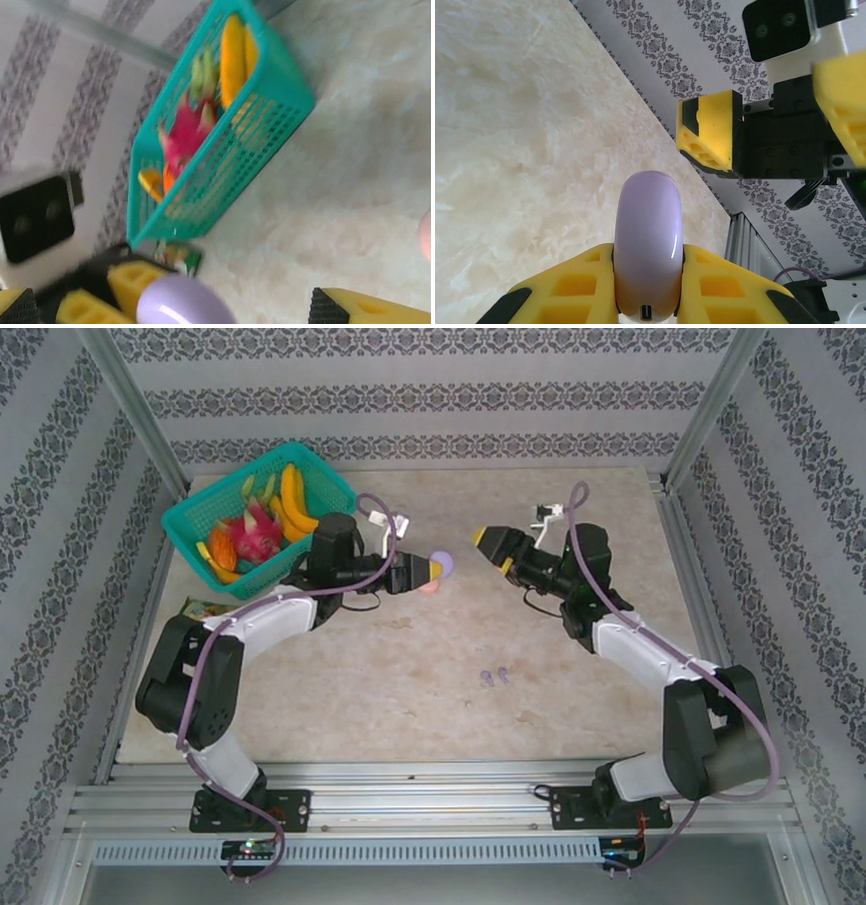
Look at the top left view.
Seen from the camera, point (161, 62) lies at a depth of 84.9 centimeters.
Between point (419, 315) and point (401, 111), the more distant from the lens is point (401, 111).
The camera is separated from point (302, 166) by 46.1 centimeters.
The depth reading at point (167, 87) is 67.5 centimeters.
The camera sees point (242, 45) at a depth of 56.7 centimeters.
